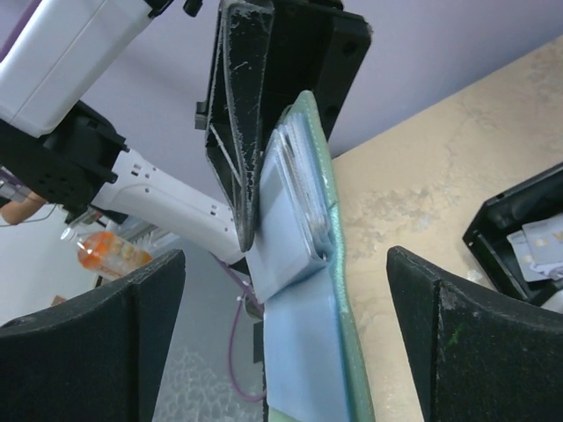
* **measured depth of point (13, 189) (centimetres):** 105
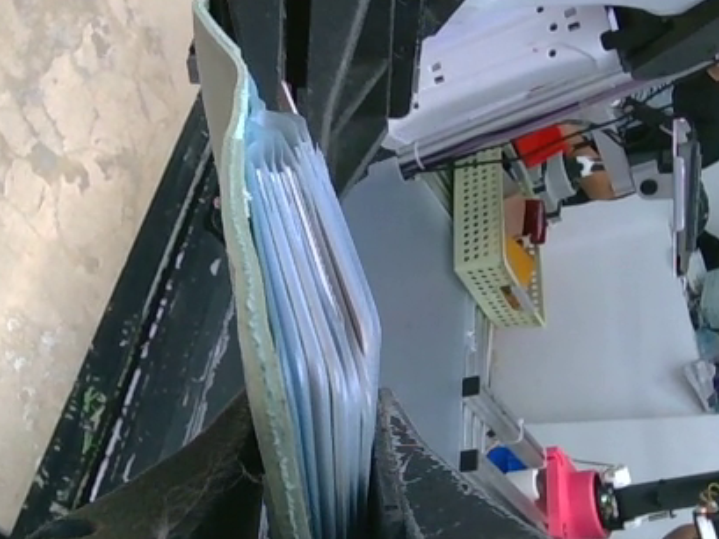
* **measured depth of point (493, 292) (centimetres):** 105
